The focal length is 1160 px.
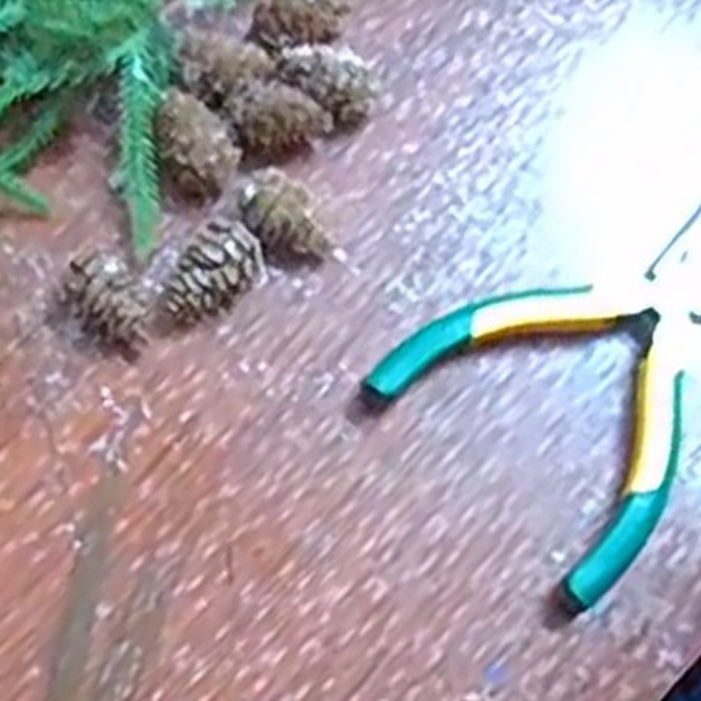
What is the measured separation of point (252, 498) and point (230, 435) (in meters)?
0.022

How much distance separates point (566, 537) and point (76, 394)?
16.5cm

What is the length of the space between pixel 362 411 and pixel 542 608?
0.083 metres

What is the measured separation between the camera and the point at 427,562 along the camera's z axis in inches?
14.66

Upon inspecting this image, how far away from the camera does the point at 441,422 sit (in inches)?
15.17

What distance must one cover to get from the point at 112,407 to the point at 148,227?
0.206ft

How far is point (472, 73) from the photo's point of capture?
1.407 feet

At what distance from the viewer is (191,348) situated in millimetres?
389

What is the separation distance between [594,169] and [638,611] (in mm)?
153

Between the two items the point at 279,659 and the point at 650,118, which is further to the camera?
the point at 650,118

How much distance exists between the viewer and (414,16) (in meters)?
0.436

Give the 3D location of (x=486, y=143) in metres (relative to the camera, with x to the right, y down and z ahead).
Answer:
(0.049, -0.075, 0.417)

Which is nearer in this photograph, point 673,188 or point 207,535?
point 207,535

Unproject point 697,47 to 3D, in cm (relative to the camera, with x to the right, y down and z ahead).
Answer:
(13.2, -11.5, 44.0)

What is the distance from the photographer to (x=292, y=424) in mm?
383

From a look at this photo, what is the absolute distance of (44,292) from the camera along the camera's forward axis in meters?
0.391

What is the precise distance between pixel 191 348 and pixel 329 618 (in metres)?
0.099

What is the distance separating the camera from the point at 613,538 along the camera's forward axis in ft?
1.178

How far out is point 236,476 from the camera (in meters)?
0.378

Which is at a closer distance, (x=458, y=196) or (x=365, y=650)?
(x=365, y=650)

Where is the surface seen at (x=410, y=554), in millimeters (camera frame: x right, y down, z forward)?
(19, 65, 373)
